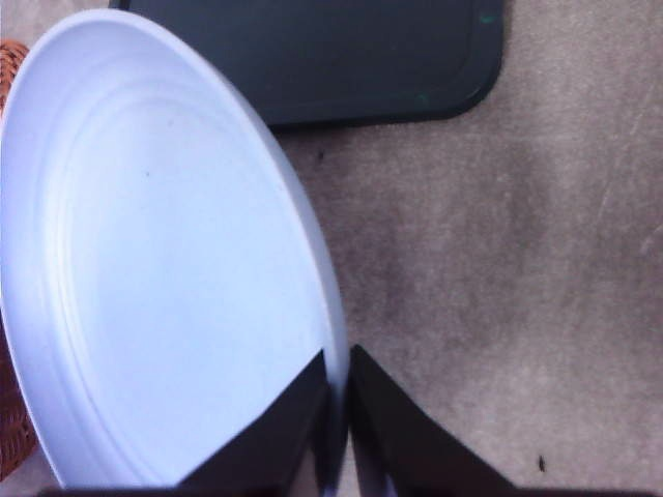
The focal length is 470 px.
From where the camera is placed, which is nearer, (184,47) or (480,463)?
(480,463)

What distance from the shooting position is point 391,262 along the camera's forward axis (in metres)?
0.211

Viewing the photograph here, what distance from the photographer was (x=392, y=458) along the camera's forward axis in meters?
0.072

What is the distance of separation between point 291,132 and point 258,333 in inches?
5.24

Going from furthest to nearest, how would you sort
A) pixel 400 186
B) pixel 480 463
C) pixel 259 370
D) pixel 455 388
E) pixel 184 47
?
pixel 400 186 > pixel 455 388 > pixel 259 370 > pixel 184 47 > pixel 480 463

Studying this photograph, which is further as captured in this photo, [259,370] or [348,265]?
[348,265]

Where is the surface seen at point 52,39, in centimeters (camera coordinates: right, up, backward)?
(-8.9, 6.4, -14.6)

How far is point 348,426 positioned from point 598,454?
110 millimetres

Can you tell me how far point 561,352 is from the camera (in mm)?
175

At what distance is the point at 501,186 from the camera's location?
19.3 cm

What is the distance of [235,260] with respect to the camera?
0.146 meters

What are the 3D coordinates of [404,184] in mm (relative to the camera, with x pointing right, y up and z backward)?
(29, 29, -213)

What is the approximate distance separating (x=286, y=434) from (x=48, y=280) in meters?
0.185

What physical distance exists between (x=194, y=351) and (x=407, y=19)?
17.4cm

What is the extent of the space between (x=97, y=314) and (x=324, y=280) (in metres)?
0.156

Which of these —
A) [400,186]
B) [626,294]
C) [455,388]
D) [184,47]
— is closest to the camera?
[184,47]

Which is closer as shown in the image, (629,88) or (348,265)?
(629,88)

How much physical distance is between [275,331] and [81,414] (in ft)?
0.425

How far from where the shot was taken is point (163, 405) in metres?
0.189

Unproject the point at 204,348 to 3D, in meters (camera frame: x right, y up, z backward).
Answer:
(-0.049, -0.036, -0.168)

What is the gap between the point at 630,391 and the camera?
0.163 meters

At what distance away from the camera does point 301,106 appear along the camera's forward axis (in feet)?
0.779

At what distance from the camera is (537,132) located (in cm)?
19.0
